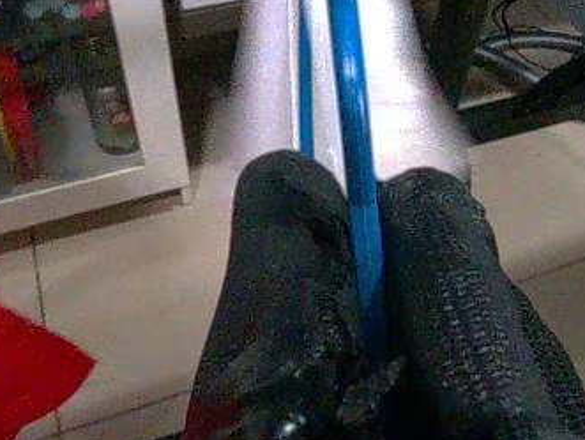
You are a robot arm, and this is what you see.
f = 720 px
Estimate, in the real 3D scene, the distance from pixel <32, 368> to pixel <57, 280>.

approximately 831 mm

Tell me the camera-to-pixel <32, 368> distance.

approximately 341 mm

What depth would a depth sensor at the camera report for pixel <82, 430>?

approximately 961 mm

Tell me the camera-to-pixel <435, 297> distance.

approximately 68 mm

